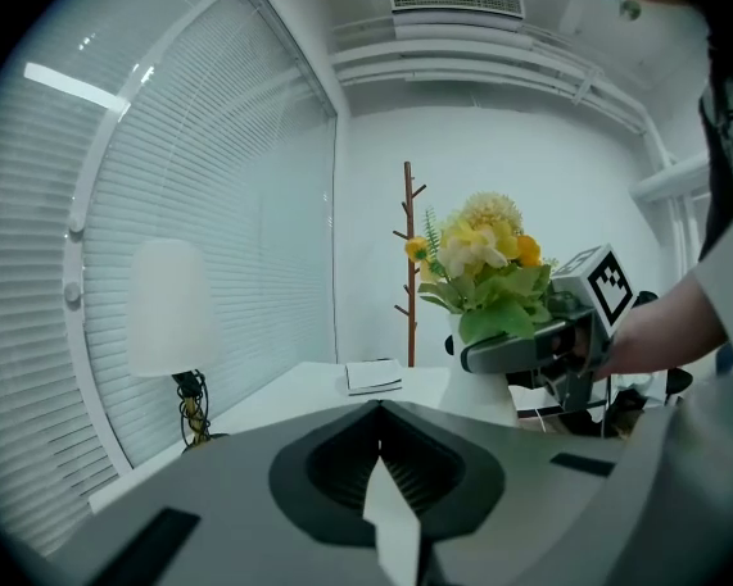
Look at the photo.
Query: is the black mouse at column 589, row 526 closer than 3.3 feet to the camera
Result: There isn't a black mouse in this view.
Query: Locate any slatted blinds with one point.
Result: column 220, row 207
